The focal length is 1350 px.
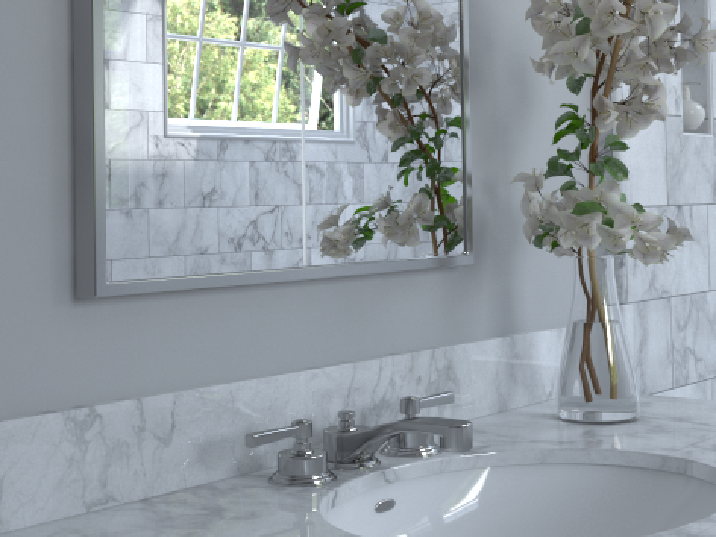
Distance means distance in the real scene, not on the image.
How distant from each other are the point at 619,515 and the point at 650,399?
0.47 m

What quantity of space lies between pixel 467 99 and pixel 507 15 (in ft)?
0.69

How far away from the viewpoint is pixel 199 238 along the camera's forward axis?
5.03 ft

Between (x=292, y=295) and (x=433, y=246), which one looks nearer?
(x=292, y=295)

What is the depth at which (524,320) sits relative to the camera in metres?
2.11

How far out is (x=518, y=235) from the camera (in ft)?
6.86

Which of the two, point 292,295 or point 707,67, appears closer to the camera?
point 292,295

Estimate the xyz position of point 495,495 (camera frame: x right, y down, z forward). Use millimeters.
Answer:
(172, 282, 1719)

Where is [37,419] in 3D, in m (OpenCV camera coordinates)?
(-0.32, 0.15, 1.38)

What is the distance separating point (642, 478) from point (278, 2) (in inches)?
29.1

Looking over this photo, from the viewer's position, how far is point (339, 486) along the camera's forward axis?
1539 millimetres

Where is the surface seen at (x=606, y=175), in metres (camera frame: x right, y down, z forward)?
(0.42, -0.16, 2.27)

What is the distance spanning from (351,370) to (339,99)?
35 centimetres

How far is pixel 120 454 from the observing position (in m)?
1.46

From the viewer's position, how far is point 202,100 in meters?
1.53

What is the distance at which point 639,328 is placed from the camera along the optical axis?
492 cm

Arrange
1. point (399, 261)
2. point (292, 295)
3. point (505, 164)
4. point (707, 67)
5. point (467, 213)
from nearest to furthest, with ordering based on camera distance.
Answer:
1. point (292, 295)
2. point (399, 261)
3. point (467, 213)
4. point (505, 164)
5. point (707, 67)

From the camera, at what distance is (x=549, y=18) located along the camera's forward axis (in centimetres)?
188

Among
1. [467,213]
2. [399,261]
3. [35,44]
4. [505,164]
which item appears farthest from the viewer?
[505,164]

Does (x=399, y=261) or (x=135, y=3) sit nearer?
(x=135, y=3)

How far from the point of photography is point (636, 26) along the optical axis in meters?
1.72

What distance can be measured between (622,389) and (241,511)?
2.28 ft

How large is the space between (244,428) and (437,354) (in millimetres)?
387
